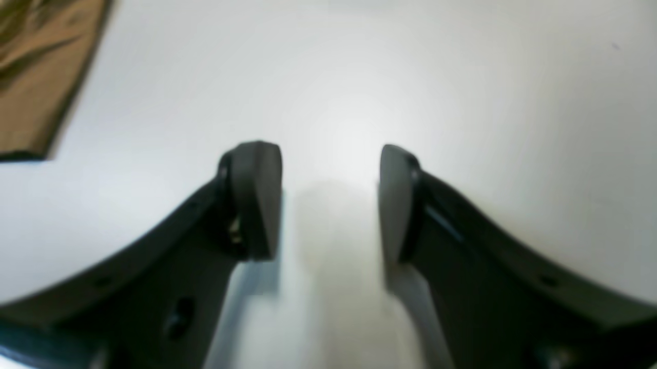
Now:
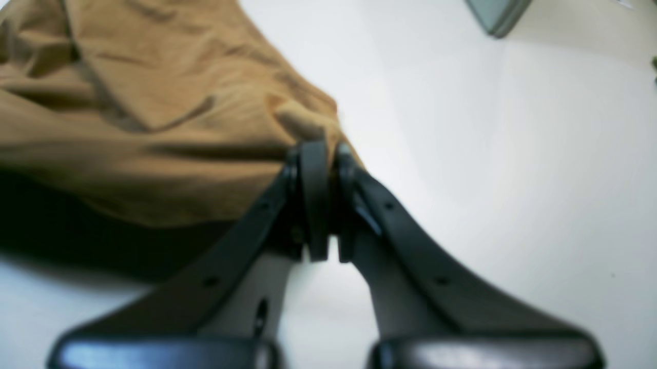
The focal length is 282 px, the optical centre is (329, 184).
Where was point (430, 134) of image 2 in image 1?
out of view
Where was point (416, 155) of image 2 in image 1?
out of view
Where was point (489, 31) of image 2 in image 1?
out of view
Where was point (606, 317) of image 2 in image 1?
[634, 98]
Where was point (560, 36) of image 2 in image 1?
out of view
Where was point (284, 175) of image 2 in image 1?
on the gripper
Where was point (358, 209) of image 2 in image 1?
on the gripper
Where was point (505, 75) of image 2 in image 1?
out of view
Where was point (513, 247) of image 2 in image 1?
[481, 45]
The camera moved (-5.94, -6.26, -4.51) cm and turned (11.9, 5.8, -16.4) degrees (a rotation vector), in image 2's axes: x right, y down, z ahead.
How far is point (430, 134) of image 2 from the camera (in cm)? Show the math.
In image 1: out of view, so can't triangulate
Estimated depth ≈ 24.8 cm
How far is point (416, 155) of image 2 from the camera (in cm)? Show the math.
In image 1: out of view, so can't triangulate
Estimated depth ≈ 23.3 cm
